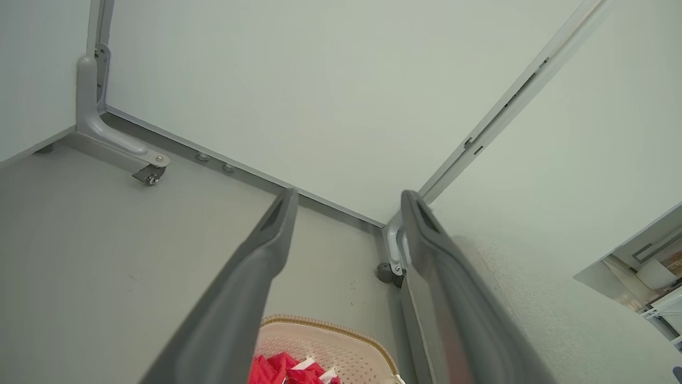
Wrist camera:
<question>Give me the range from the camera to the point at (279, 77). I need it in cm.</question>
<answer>66.4 centimeters</answer>
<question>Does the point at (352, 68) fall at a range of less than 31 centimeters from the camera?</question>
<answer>no</answer>
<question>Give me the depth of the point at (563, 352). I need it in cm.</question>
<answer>43.8 centimeters</answer>
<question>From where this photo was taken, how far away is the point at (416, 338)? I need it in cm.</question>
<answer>63.1 centimeters</answer>
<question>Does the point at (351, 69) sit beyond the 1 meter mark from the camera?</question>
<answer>no</answer>
